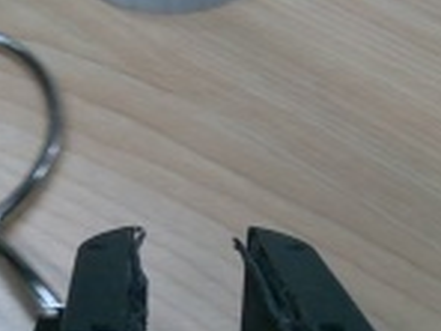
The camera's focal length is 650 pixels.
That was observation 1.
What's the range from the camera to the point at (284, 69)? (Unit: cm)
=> 18.2
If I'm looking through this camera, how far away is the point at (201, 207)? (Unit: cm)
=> 15.0
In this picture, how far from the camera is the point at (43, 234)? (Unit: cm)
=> 14.1
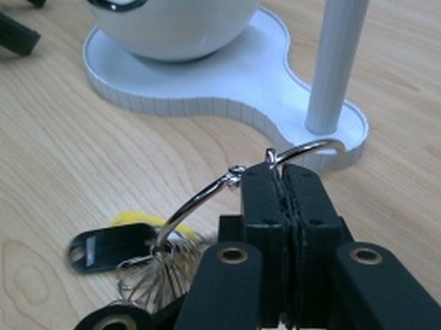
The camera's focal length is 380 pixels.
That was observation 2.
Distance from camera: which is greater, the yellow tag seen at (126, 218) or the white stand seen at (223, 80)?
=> white stand
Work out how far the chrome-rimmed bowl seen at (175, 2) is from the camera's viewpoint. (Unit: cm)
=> 22.7
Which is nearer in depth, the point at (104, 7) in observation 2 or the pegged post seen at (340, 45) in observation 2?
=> pegged post seen at (340, 45) in observation 2
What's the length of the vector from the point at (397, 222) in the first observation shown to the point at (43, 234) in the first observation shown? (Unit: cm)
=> 8.0
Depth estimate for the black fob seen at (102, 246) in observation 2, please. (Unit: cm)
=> 19.2
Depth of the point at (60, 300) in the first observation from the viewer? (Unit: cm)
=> 13.1
